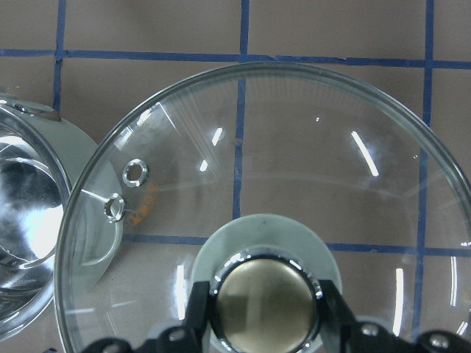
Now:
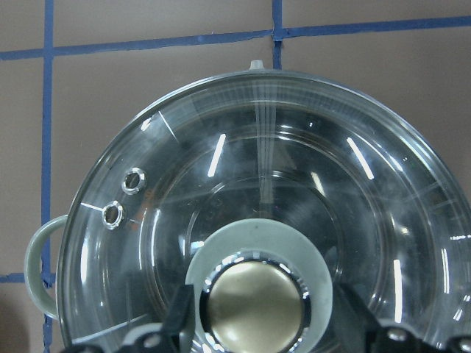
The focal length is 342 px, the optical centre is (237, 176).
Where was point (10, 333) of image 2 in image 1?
out of view
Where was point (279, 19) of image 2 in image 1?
[61, 42]
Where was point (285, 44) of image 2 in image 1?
[65, 63]
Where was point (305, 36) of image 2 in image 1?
[79, 57]
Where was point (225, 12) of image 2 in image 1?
[22, 33]
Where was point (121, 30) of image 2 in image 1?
out of view
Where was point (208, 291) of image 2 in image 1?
moved
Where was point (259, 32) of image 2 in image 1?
[46, 51]
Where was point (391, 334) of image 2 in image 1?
on the gripper
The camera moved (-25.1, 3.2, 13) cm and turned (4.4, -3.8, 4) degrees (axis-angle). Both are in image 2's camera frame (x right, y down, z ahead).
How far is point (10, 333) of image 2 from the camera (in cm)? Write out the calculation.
Match in image 1: out of view, so can't triangulate
Estimated depth ≈ 35.0 cm
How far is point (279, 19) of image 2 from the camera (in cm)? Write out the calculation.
Match in image 1: (61, 42)
Lens distortion: small
With the camera's turn undone = (61, 42) rotated by (-4.4, 3.8, -4) degrees = (85, 86)
Disparity in x = 85 - 279 = -194 px
Pixels from centre = 85 - 237 = -152 px
Depth = (focal length × move right - pixels from centre × move ahead) / disparity = (342 × (-25.1) - (-152) × 13) / (-194) = (-8584.2 - (-1976)) / (-194) = -6608.2 / (-194) = 34.1 cm
